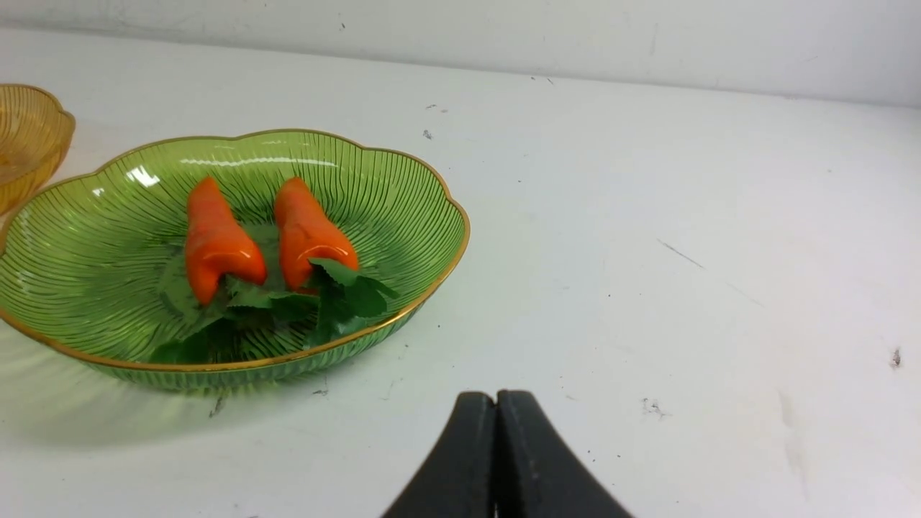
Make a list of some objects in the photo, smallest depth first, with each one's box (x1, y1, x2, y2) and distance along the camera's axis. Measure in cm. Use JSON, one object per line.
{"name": "orange toy carrot", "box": [185, 177, 268, 305], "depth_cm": 34.5}
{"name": "orange toy carrot", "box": [274, 177, 359, 290], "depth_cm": 35.9}
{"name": "green glass bowl", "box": [0, 130, 470, 389], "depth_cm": 37.3}
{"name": "amber glass bowl", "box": [0, 84, 76, 214], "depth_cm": 48.1}

